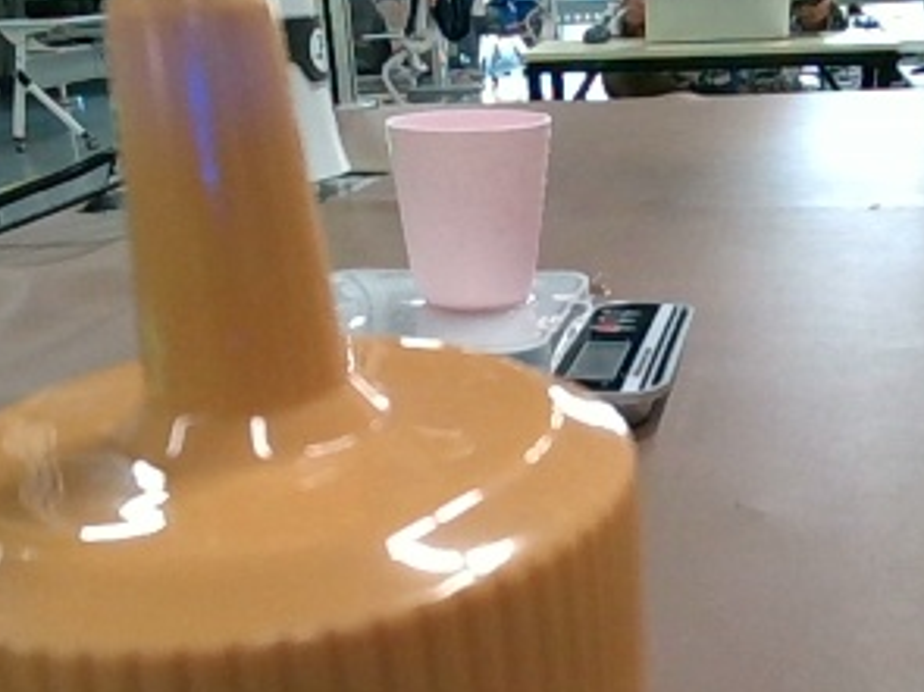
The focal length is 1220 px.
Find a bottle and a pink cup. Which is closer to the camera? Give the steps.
Bottle: pixel (258, 627), depth ≈ 7.3 cm
Pink cup: pixel (465, 161), depth ≈ 52.4 cm
Compare the depths: 7.3 < 52.4
Closer to the camera: bottle
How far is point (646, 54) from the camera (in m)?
2.614
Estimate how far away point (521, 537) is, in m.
0.081
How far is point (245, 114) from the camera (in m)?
0.080
